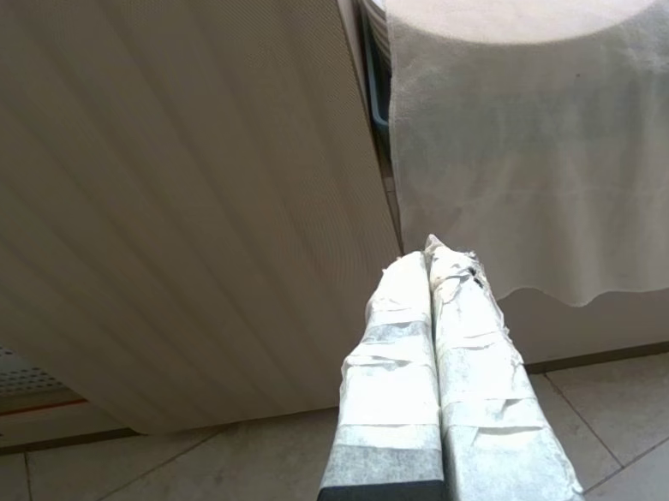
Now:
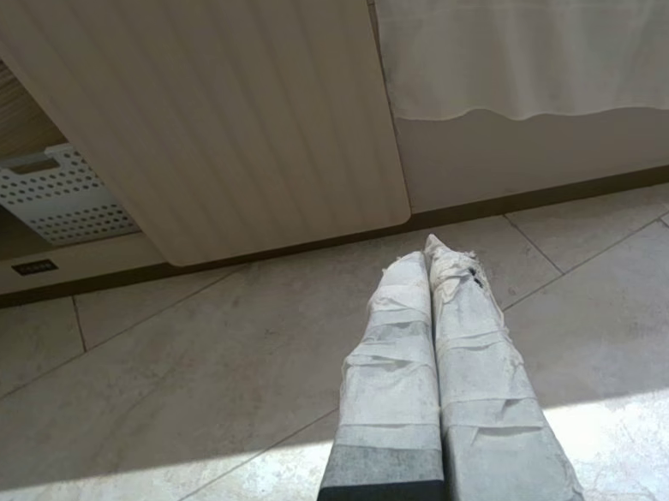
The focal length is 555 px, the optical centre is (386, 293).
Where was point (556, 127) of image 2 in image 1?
[622, 301]
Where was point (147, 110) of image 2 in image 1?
[91, 306]
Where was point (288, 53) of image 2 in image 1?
[276, 250]
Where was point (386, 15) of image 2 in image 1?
[411, 203]
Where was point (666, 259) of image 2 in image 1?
out of view
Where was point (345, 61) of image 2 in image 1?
[354, 255]
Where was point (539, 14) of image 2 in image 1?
[619, 198]
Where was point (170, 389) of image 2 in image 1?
out of view
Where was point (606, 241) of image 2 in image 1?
out of view
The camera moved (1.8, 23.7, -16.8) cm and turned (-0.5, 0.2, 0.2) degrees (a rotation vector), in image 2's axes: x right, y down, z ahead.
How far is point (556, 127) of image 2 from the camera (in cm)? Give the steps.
Same point in image 1: (622, 301)
Lens distortion: small
Corrected for the turn = (622, 301) rotated by (0.5, -0.2, -0.2) degrees = (620, 295)
Shift in y = 295 − 127 = 168 px
Pixels from centre = 295 − 293 = 2 px
Depth = (focal length × move down − pixels from centre × move ahead) ÷ shift = (555 × 23.7 − 2 × (-16.8)) ÷ 168 = (13153.5 − (-33.6)) ÷ 168 = 13187.1 ÷ 168 = 78.5 cm
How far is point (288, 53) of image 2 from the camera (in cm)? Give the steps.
Same point in image 1: (276, 250)
Lens distortion: small
Corrected for the turn = (276, 250) rotated by (0.5, -0.2, -0.2) degrees = (274, 245)
Shift in y = 245 − 53 = 192 px
Pixels from centre = 245 − 293 = -48 px
Depth = (focal length × move down − pixels from centre × move ahead) ÷ shift = (555 × 23.7 − (-48) × (-16.8)) ÷ 192 = (13153.5 − 806.4) ÷ 192 = 12347.1 ÷ 192 = 64.3 cm
